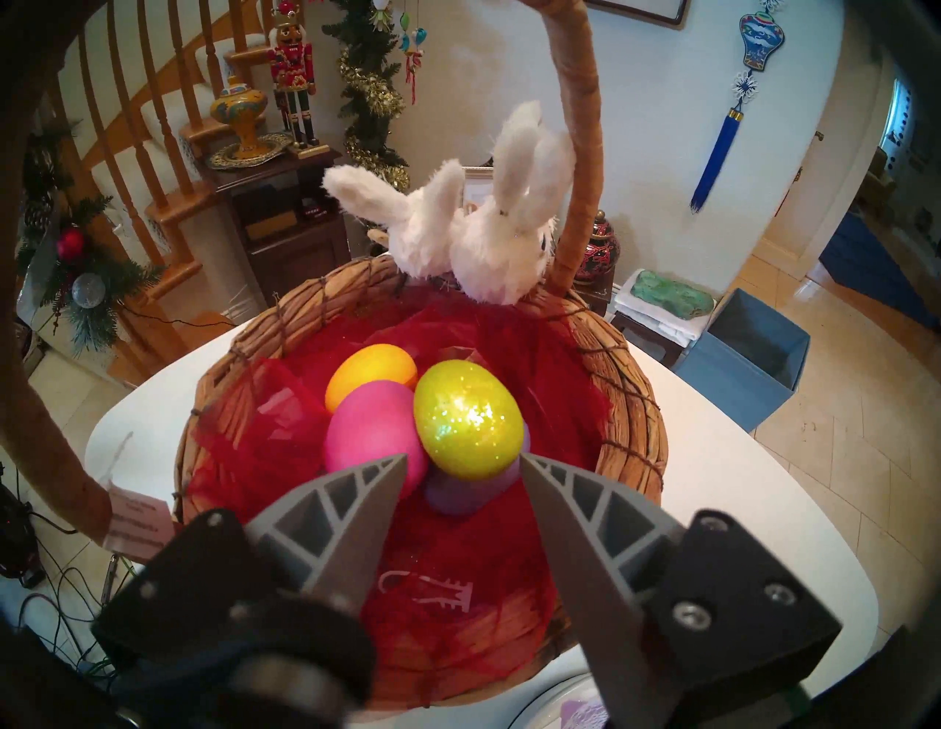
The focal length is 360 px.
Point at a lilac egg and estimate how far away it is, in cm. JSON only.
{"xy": [452, 497], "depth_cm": 13.3}
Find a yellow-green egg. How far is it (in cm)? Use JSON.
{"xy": [468, 419], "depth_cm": 11.0}
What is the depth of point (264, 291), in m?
0.998
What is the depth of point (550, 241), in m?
0.206
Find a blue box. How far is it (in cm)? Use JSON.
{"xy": [730, 353], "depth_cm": 99.9}
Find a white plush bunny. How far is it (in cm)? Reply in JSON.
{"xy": [501, 251], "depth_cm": 18.5}
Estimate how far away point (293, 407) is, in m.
0.178
